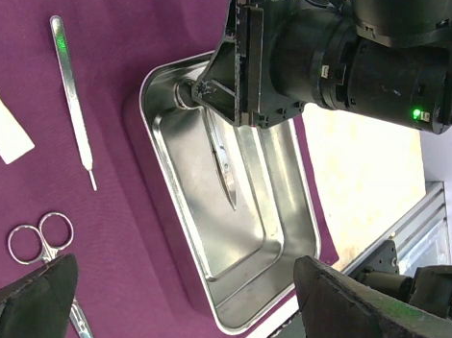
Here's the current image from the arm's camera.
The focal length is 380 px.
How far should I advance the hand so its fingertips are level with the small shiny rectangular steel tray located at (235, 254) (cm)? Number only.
14.4
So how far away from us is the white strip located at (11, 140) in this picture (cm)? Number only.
25.8
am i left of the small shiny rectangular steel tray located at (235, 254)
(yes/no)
Yes.
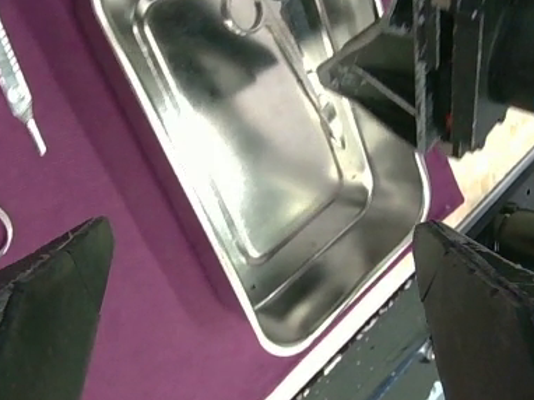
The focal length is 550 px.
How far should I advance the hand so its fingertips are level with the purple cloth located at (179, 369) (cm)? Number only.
3.1
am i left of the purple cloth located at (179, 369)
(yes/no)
No.
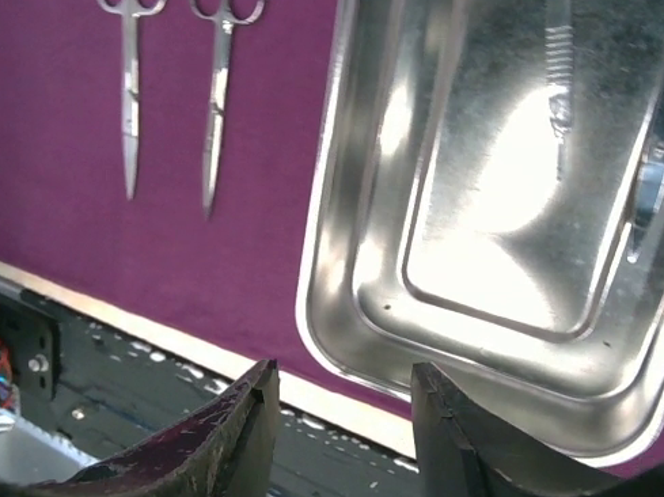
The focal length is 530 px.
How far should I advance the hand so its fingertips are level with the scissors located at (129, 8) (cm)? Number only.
24.7
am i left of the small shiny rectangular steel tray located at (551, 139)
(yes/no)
Yes.
